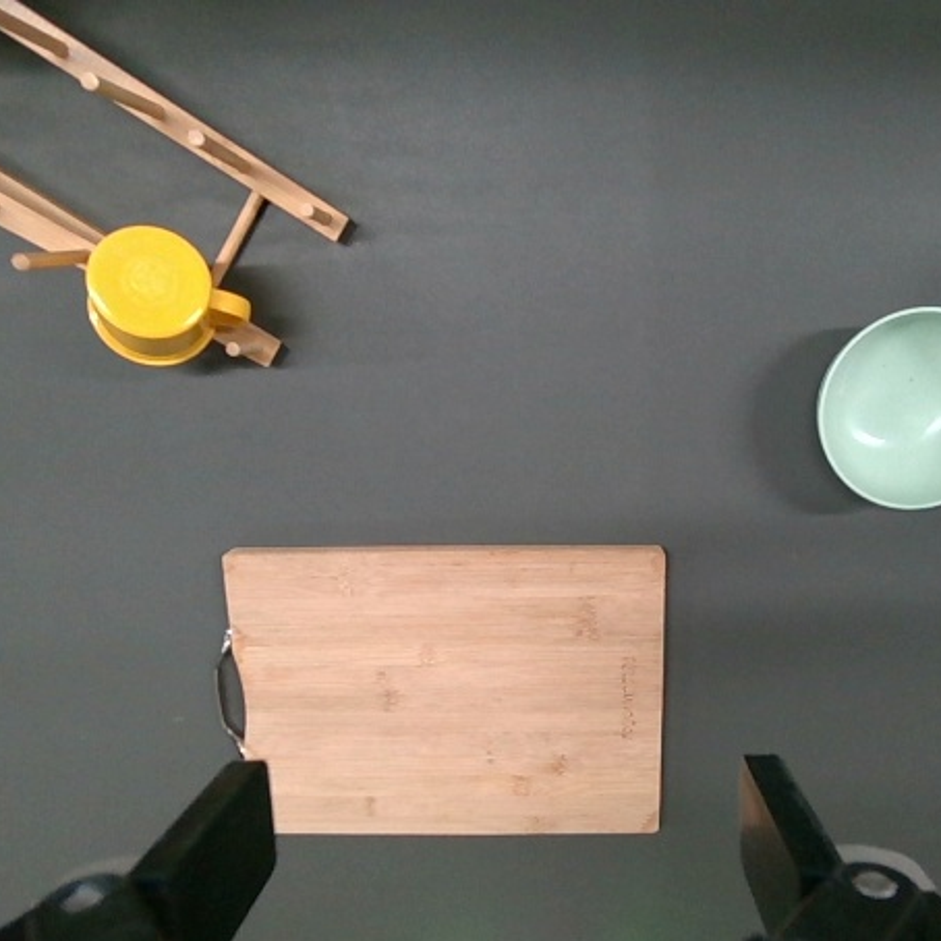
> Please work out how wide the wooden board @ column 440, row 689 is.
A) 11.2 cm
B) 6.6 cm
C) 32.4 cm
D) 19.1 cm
C
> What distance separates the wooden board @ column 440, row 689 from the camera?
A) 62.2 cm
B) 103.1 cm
A
